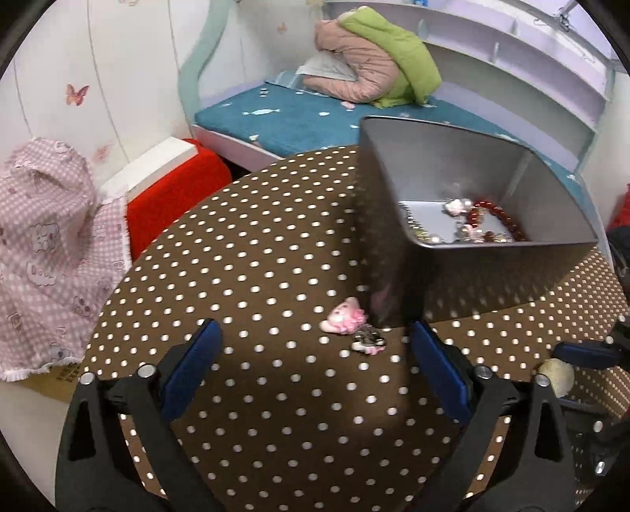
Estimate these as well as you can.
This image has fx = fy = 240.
[request] Estimate how far the surface at [125, 151] lies from the surface at [415, 102] in the physical scene.
Options: 2329mm | 1519mm | 991mm
[reply] 1519mm
[request] Range to the surface at [415, 102]?
Options: 1718mm | 1042mm | 4672mm | 2833mm
[reply] 1042mm
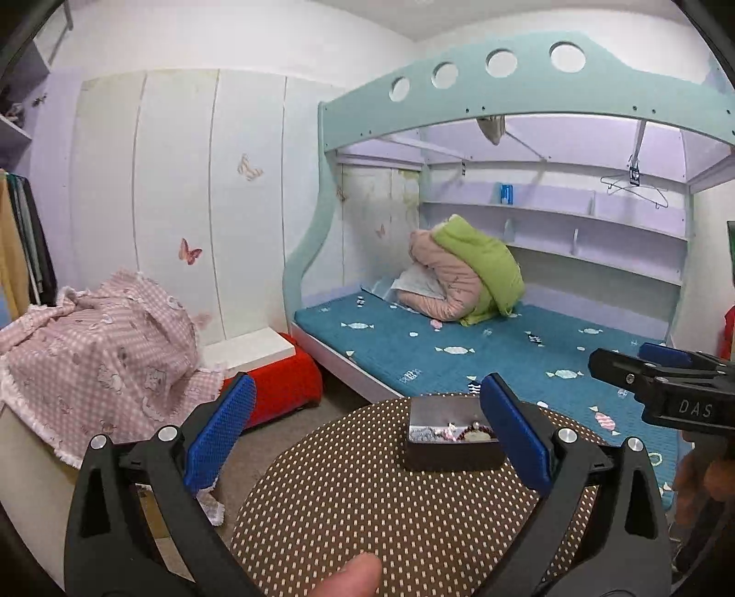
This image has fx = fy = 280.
[request] Estimate how far the surface at [306, 143] lies from the surface at [197, 197] in the physical scene.
Options: 135mm | 666mm | 230mm | 391mm
[reply] 666mm
[request] Range to the surface at [250, 135]?
Options: 1180mm | 744mm | 1872mm
[reply] 1180mm
